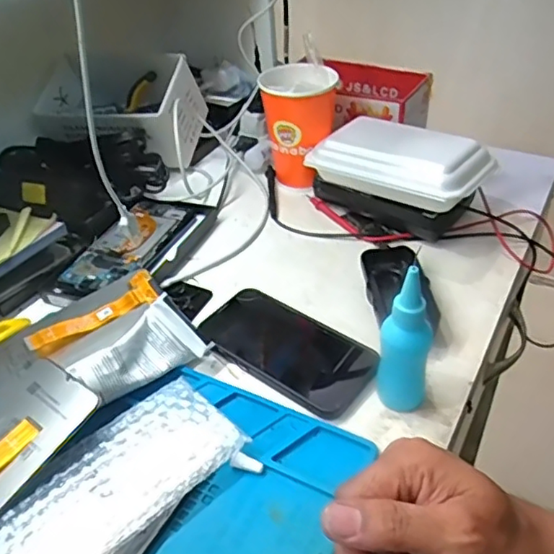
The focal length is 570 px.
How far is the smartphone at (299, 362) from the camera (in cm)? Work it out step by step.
Edge pixels: (214, 311), (360, 393)
Physical size across the line of sight ≈ 14.0 cm
Size in pixels = sqrt((360 - 214)^2 + (393 - 311)^2) = 167 px
Distance = focal length * physical size / size in pixels = 570 * 14.0 / 167 = 47.8 cm
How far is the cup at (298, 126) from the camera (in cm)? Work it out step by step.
Edge pixels: (298, 62), (298, 188)
Physical size across the line of sight ≈ 14.7 cm
Size in pixels = 188 - 62 = 126 px
Distance = focal length * physical size / size in pixels = 570 * 14.7 / 126 = 66.5 cm
